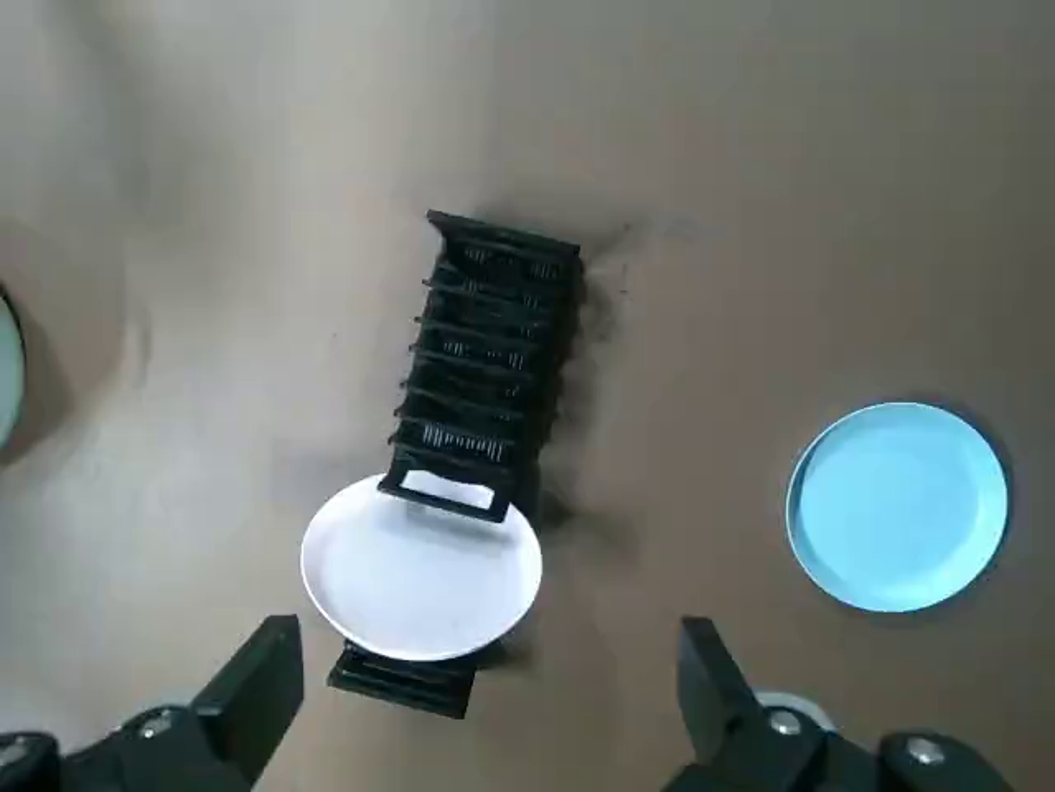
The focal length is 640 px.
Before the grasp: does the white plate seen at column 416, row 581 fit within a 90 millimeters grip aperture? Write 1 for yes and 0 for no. 0
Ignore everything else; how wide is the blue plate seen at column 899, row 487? around 184 millimeters
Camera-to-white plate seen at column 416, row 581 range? around 493 millimeters
